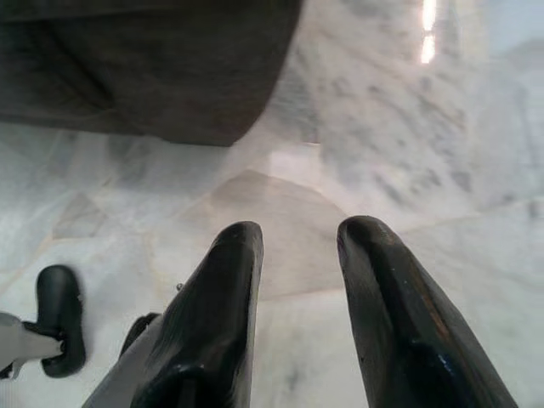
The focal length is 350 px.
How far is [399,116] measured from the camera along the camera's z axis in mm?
690

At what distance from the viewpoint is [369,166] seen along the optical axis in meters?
0.671

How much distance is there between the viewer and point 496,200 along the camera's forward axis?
0.679 metres

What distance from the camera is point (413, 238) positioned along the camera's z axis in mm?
657

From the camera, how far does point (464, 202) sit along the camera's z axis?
2.210 ft

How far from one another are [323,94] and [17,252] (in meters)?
0.645

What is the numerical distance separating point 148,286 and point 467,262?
607 mm

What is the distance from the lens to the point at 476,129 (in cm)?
70.1

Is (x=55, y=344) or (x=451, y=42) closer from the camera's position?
(x=55, y=344)

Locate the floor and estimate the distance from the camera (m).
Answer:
[442, 162], 0.682 m

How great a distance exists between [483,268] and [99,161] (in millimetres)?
766

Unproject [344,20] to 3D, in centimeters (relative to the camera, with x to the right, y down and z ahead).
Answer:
(15.9, -38.3, 72.7)

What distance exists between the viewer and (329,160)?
26.27 inches

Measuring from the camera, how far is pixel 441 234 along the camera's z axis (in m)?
0.661

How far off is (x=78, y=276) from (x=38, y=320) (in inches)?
3.68

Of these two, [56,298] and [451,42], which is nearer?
[56,298]

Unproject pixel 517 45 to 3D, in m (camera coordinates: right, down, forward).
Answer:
(0.559, -0.348, 0.766)
